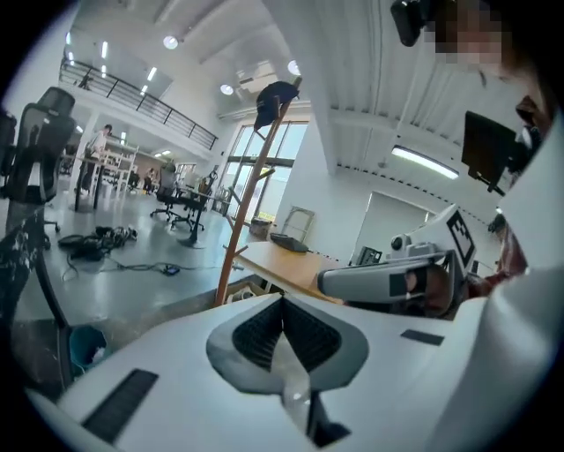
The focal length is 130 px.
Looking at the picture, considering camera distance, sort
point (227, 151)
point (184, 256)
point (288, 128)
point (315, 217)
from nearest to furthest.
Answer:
point (184, 256) → point (315, 217) → point (288, 128) → point (227, 151)

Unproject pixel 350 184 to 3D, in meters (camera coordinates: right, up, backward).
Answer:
(1.877, 1.175, -3.297)

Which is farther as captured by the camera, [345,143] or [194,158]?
[194,158]

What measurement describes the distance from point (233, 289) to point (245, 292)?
0.14m

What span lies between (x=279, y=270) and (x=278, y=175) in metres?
4.27

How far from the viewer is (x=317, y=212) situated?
3607 mm

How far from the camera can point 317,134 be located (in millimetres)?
3657

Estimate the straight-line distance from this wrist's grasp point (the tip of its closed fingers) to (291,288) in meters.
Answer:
0.61

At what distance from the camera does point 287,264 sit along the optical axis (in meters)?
0.91

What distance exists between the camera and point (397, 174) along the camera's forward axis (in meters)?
2.45

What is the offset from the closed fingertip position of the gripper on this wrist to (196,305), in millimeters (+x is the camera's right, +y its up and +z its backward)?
(-685, -572, -766)

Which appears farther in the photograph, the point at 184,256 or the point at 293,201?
the point at 293,201

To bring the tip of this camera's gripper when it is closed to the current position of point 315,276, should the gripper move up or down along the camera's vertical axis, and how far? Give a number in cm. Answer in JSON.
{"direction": "down", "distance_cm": 26.2}

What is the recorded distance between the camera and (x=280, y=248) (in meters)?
1.30

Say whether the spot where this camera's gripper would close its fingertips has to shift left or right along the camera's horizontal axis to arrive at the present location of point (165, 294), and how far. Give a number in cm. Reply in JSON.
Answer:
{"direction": "left", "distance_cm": 83.7}

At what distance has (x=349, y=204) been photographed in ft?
10.82

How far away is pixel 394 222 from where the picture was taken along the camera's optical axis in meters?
2.89

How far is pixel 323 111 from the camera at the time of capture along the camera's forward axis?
149.2 centimetres

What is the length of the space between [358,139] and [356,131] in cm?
19.2

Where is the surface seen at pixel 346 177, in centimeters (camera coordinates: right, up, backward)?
(180.6, 141.1, -333.0)

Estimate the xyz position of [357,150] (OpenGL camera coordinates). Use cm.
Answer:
(162.4, 165.8, -238.6)

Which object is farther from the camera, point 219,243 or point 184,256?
point 219,243

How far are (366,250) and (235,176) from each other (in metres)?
5.37

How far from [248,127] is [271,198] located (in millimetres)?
3894

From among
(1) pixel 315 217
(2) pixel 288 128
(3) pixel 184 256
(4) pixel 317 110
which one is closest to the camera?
(3) pixel 184 256

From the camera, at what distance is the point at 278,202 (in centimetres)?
439.3

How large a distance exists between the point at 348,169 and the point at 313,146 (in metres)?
1.33
